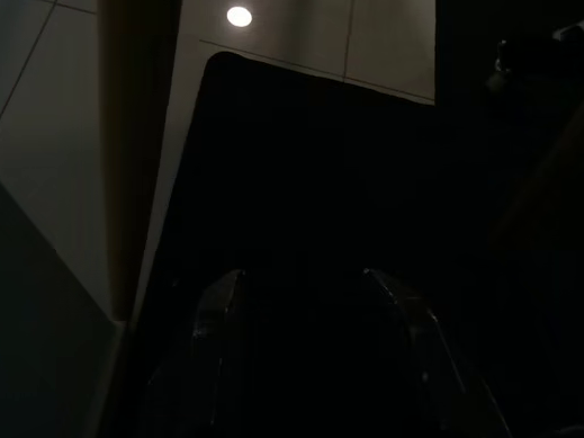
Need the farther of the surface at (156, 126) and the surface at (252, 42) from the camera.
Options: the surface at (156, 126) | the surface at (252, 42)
the surface at (252, 42)

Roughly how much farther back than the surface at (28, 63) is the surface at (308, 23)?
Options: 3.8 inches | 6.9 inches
6.9 inches

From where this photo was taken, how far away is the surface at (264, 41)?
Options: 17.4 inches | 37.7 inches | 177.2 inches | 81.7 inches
37.7 inches

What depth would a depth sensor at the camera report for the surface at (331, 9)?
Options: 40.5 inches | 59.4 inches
40.5 inches

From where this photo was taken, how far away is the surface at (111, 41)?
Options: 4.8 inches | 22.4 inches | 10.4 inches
10.4 inches

